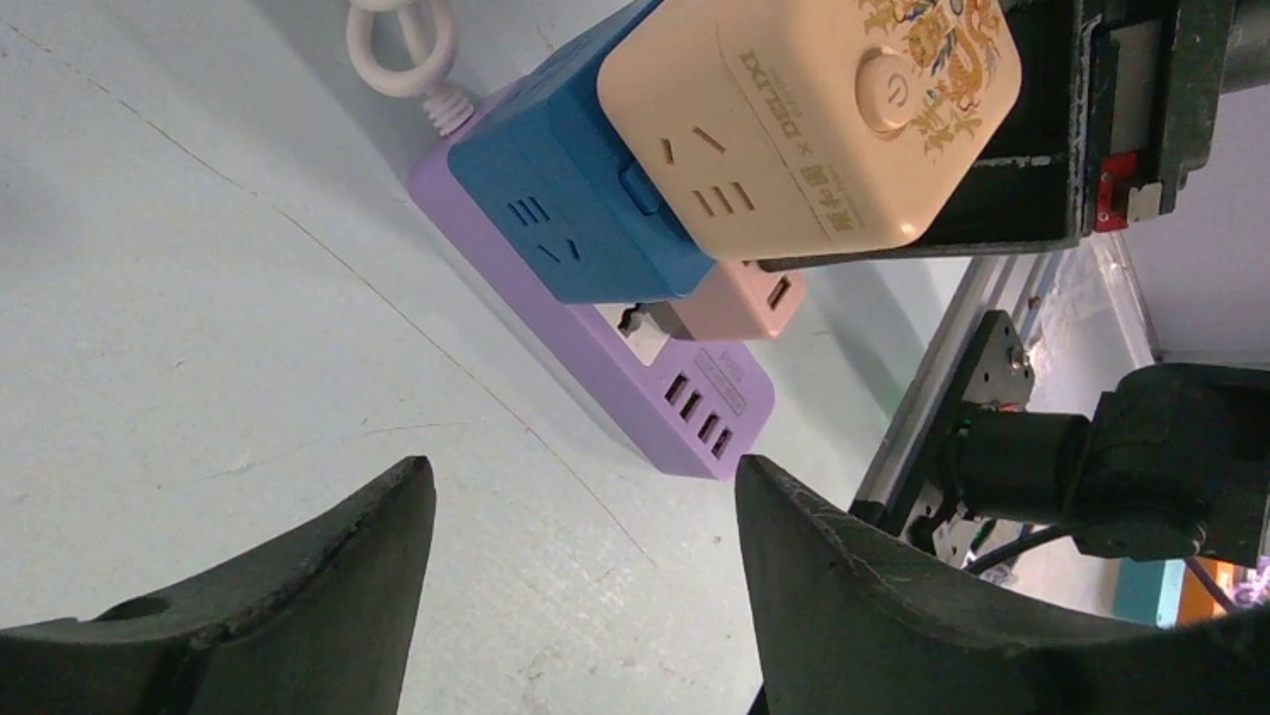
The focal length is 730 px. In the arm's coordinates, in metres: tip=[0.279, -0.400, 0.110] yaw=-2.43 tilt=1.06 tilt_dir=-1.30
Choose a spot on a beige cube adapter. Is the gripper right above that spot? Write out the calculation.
Beige cube adapter: at (809, 92)
Where the gripper would land: (394, 448)
Gap right in the picture ~ 0.014 m
Gap up in the picture ~ 0.066 m
Picture right, in the arm's axes = (cos(yaw), sin(yaw)) = (cos(-2.43), sin(-2.43)) = (-0.757, -0.653)
Picture up, in the arm's axes = (-sin(yaw), cos(yaw)) = (0.653, -0.757)
Move = gap right * picture right + gap up * picture up = 0.014 * (-0.757, -0.653) + 0.066 * (0.653, -0.757) = (0.033, -0.059) m
Goal = tip + move = (0.279, -0.400) + (0.033, -0.059) = (0.312, -0.459) m
Distance to move = sqrt(0.033**2 + (-0.059)**2) = 0.068 m
Lined up (within 0.02 m)? 0.068 >= 0.02, so no
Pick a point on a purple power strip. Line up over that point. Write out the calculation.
Purple power strip: at (703, 382)
Where the gripper would land: (394, 448)
Gap right in the picture ~ 0.107 m
Gap up in the picture ~ 0.021 m
Picture right, in the arm's axes = (cos(yaw), sin(yaw)) = (cos(-2.43), sin(-2.43)) = (-0.757, -0.653)
Picture up, in the arm's axes = (-sin(yaw), cos(yaw)) = (0.653, -0.757)
Move = gap right * picture right + gap up * picture up = 0.107 * (-0.757, -0.653) + 0.021 * (0.653, -0.757) = (-0.067, -0.086) m
Goal = tip + move = (0.279, -0.400) + (-0.067, -0.086) = (0.212, -0.486) m
Distance to move = sqrt((-0.067)**2 + (-0.086)**2) = 0.109 m
Lined up before the move (within 0.02 m)? 0.109 >= 0.02, so no
